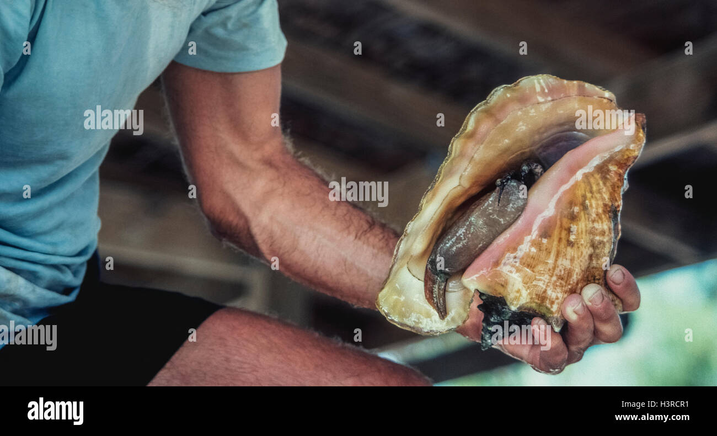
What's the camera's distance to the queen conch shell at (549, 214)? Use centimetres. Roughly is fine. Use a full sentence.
Relative to the camera, the queen conch shell at (549, 214) sits at a depth of 81 centimeters.
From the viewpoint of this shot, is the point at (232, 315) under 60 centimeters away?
no
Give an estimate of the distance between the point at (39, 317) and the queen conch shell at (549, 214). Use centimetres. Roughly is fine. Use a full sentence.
The estimated distance from the queen conch shell at (549, 214) to the point at (39, 317) is 41 centimeters.
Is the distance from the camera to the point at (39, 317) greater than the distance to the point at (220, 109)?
no
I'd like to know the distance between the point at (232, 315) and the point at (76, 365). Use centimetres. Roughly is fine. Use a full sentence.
A string stretched from the point at (232, 315) to the point at (76, 365) would measure 13 centimeters.
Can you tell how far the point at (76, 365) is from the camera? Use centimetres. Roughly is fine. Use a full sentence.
In this image, the depth of the point at (76, 365) is roughly 88 centimeters.
